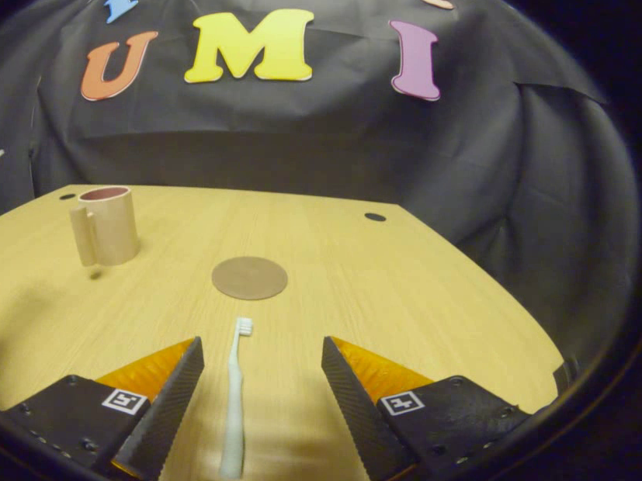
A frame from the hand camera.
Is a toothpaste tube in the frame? No.
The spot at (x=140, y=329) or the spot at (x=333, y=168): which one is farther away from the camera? spot at (x=333, y=168)
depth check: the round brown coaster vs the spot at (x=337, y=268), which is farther spot at (x=337, y=268)
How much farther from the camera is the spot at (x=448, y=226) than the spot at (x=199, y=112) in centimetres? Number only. 20.3
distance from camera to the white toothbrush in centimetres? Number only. 13.8
